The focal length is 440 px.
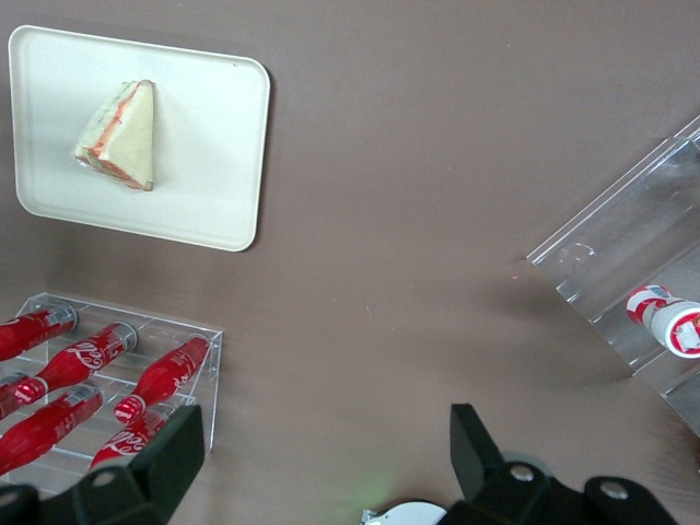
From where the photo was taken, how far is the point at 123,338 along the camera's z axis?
64.3 centimetres

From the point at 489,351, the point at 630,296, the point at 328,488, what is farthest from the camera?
the point at 328,488

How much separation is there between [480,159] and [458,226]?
0.092 metres

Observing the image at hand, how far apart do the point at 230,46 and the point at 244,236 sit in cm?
24.7

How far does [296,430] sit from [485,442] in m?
0.621

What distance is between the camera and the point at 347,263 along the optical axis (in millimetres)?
612

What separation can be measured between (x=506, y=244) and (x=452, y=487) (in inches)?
15.52

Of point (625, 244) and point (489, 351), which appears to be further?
point (489, 351)

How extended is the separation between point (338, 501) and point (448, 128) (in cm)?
59.4

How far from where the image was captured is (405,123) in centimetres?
56.1

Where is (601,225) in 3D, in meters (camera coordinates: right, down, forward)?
(0.315, -0.043, 0.562)

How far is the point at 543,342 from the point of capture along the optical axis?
0.615 metres

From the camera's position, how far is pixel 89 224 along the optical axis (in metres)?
0.634

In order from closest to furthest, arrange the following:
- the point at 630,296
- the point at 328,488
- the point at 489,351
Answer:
the point at 630,296 < the point at 489,351 < the point at 328,488

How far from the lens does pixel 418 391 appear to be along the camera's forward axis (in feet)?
2.129

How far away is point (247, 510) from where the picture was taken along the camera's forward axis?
0.725 m

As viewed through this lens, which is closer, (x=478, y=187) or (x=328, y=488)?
(x=478, y=187)

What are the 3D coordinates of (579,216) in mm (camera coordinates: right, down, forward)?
(288, -56, 565)

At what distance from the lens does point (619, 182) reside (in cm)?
54.9

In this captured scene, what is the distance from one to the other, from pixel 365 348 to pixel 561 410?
0.982ft

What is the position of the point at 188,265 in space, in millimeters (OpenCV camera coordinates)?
(-245, 9, 634)

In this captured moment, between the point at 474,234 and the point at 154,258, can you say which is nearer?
the point at 474,234

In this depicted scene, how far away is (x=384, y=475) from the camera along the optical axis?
682 millimetres
